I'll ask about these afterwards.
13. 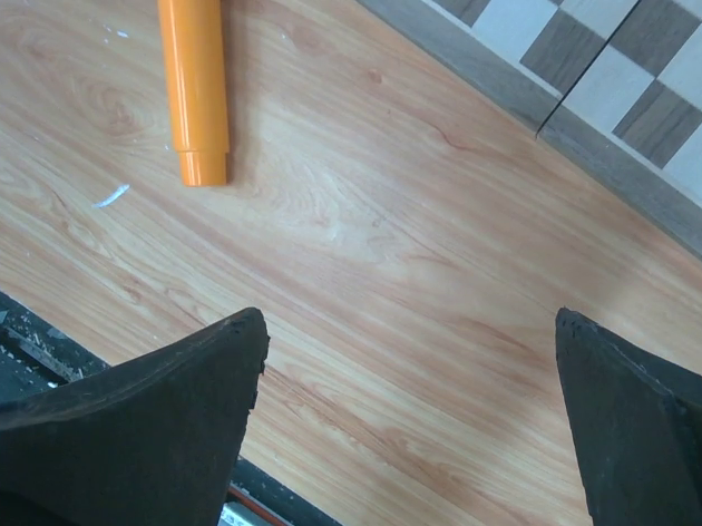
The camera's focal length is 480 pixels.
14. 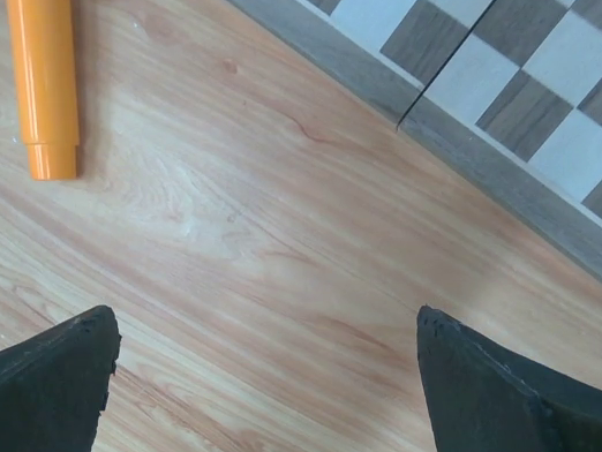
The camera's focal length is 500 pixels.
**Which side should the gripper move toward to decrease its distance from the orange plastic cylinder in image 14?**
Left

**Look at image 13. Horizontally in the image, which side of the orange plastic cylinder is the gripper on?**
Right

